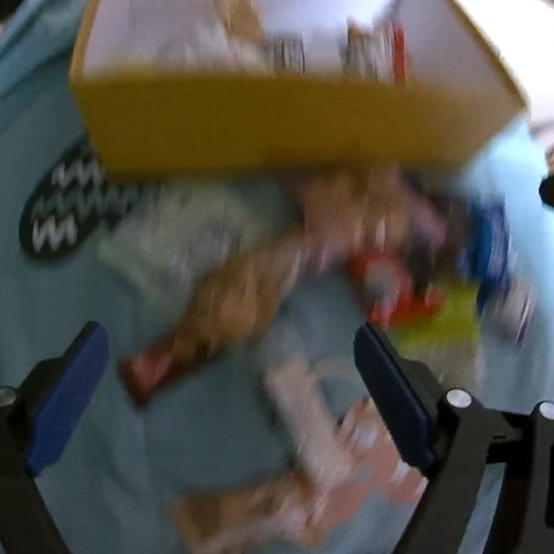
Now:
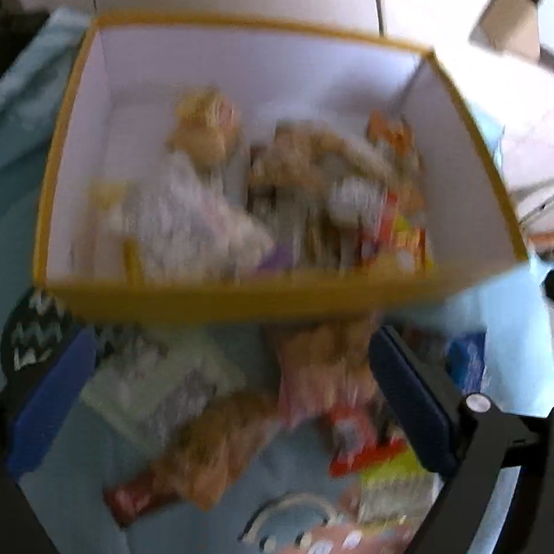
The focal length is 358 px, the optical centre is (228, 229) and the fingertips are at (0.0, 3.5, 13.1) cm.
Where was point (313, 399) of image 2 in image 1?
[341, 233]
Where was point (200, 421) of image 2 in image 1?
[225, 267]
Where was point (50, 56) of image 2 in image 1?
out of view
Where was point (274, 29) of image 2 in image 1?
out of view
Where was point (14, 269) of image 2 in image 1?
[35, 156]
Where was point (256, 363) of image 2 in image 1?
[277, 208]
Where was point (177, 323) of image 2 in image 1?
[199, 174]
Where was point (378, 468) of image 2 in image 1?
[417, 329]
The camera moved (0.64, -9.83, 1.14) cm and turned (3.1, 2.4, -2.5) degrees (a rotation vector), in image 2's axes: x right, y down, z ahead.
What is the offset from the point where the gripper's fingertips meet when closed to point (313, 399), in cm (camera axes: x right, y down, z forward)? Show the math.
Same point in image 1: (341, 233)
Lens distortion: too large to triangulate
Estimated depth ≈ 22.1 cm
Right of the camera ≈ 5.8 cm
Down from the camera ≈ 11.7 cm
From the fingertips = (right, down, depth) - fingertips = (5.8, 11.7, 22.1) - (0.0, 3.5, 13.1) = (5.8, 8.2, 9.0) cm
If I closed now, would that point be between the fingertips? no
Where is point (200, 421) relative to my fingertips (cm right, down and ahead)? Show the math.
Same point in image 1: (225, 267)
Lens distortion: too large to triangulate
Estimated depth ≈ 22.1 cm
Right of the camera ≈ -2.0 cm
Down from the camera ≈ 13.2 cm
From the fingertips = (right, down, depth) - fingertips = (-2.0, 13.2, 22.1) - (0.0, 3.5, 13.1) = (-2.0, 9.7, 9.0) cm
If I closed now, would that point be between the fingertips? no
